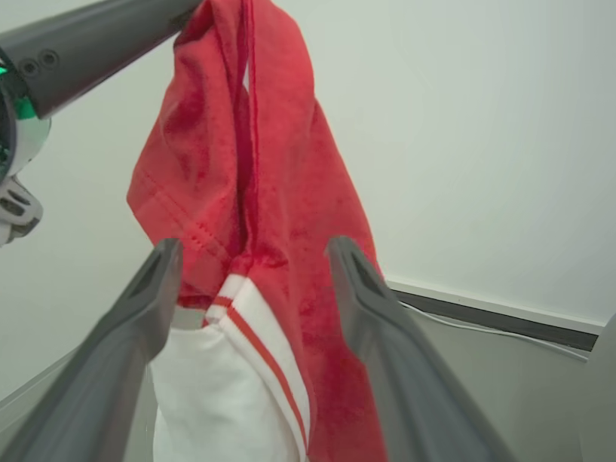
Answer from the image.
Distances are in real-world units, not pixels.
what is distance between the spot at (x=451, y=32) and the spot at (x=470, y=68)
71 millimeters
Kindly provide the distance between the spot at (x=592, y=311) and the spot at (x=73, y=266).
993 millimeters
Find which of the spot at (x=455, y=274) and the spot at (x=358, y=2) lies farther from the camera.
the spot at (x=455, y=274)
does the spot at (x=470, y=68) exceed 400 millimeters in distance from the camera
yes
